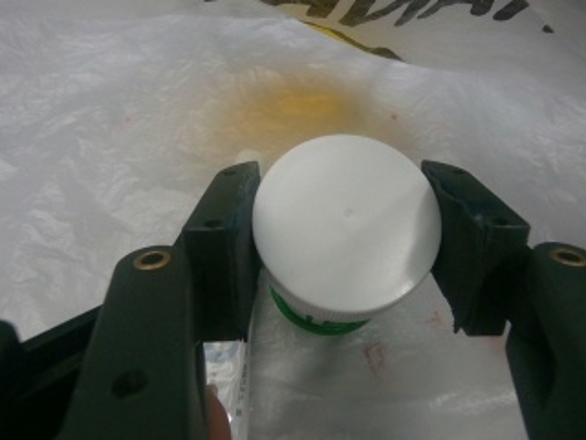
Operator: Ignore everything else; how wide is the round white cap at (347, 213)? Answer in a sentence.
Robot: Measured across, the round white cap at (347, 213) comes to 1.7 inches.
